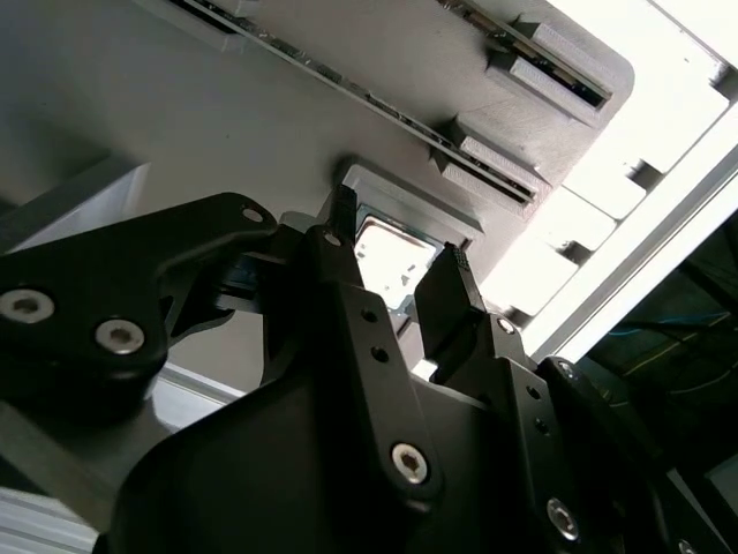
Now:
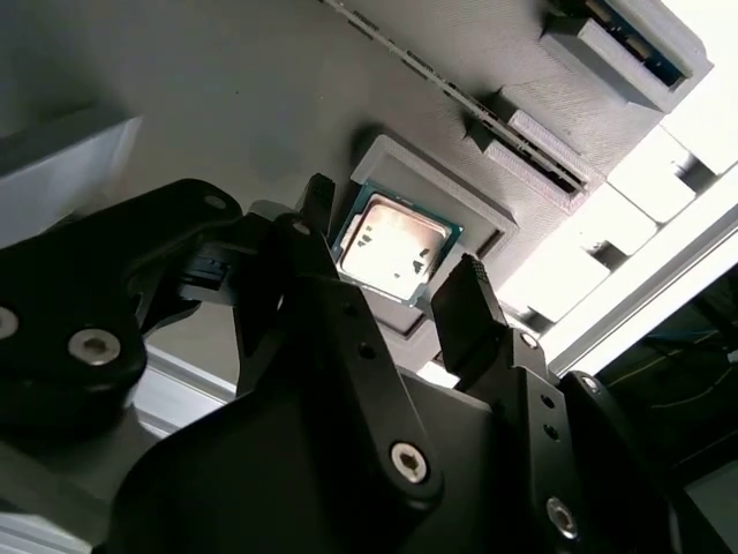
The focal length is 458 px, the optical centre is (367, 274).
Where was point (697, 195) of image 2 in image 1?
[647, 192]
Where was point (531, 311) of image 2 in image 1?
[511, 308]
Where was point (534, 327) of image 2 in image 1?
[516, 322]
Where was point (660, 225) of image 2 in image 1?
[618, 221]
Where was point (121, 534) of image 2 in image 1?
on the gripper
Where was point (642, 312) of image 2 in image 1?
[613, 301]
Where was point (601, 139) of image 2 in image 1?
[551, 151]
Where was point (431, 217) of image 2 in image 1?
[406, 232]
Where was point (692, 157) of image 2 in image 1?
[640, 159]
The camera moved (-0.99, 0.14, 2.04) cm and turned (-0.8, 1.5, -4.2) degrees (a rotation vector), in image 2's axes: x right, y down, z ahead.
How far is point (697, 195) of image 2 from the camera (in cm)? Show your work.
Match in image 1: (647, 192)
Lens distortion: small
With the camera's turn undone = (647, 192) rotated by (0.8, -1.5, 4.2) degrees = (637, 207)
Disparity in x = 637 − 697 = -60 px
Pixels from centre = 637 − 367 = 270 px
Depth = (focal length × move right − pixels from centre × move ahead) ÷ disparity = (458 × (-0.99) − 270 × 2.04) ÷ (-60) = (-453.42 − 550.8) ÷ (-60) = -1004.22 ÷ (-60) = 16.7 cm
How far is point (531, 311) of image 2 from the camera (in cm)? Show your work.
Match in image 1: (511, 308)
Lens distortion: small
With the camera's turn undone = (511, 308) rotated by (0.8, -1.5, 4.2) degrees = (495, 311)
Disparity in x = 495 − 531 = -36 px
Pixels from centre = 495 − 367 = 128 px
Depth = (focal length × move right − pixels from centre × move ahead) ÷ disparity = (458 × (-0.99) − 128 × 2.04) ÷ (-36) = (-453.42 − 261.12) ÷ (-36) = -714.54 ÷ (-36) = 19.8 cm
